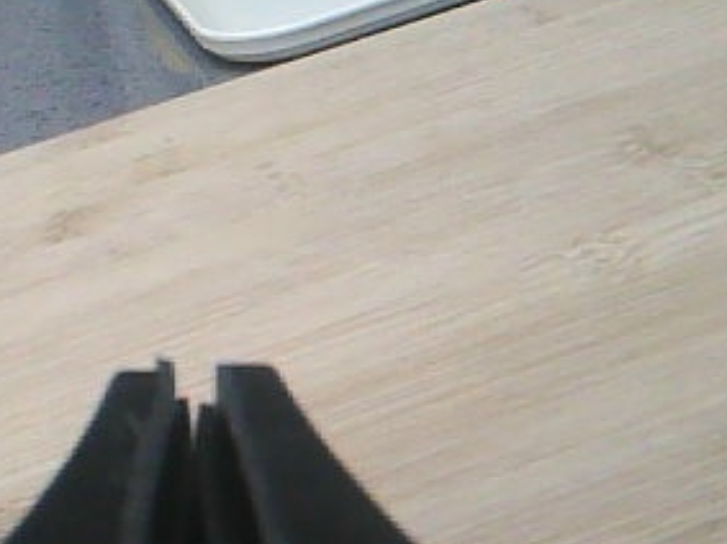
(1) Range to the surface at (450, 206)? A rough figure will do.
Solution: 29 centimeters
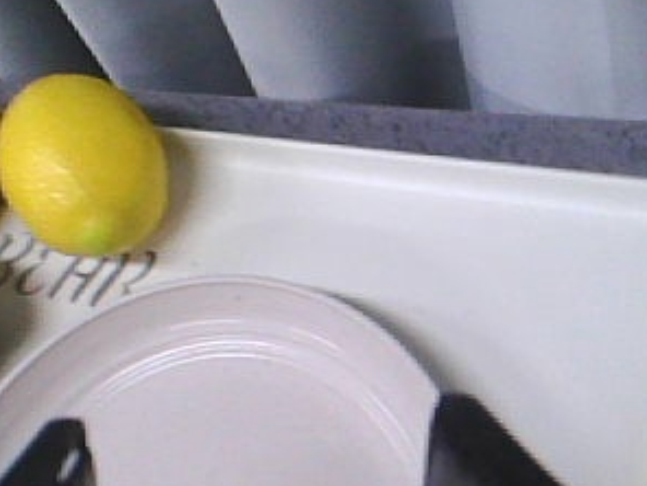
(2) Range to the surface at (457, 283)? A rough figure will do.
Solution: 39 centimeters
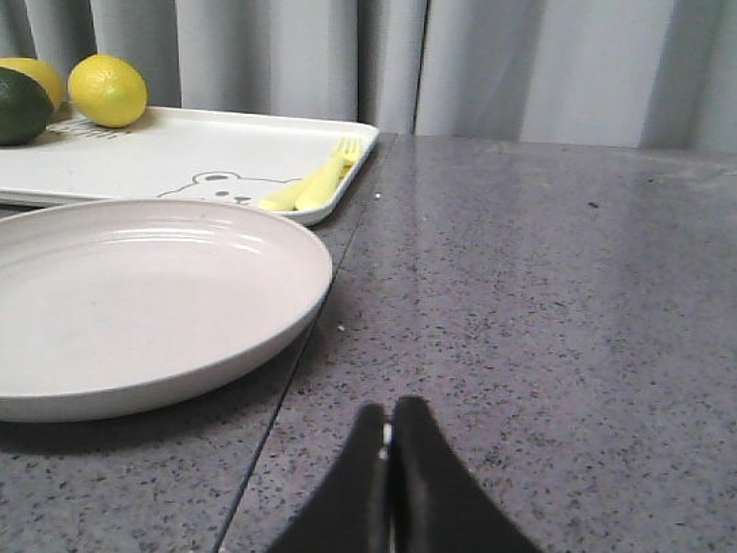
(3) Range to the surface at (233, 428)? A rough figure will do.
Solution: 25 centimeters
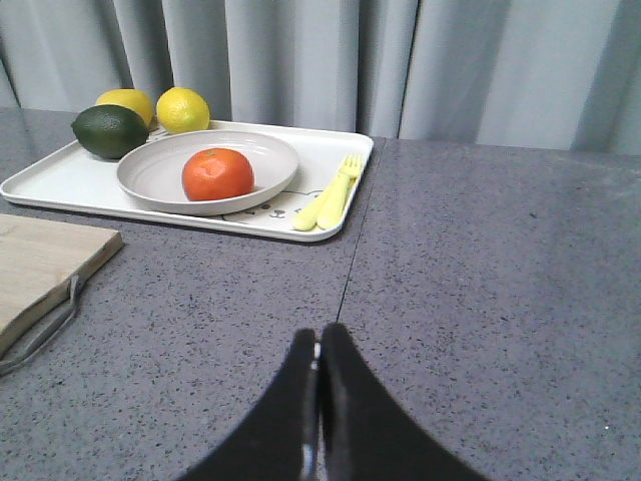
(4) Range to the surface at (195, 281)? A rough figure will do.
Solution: 41 centimeters
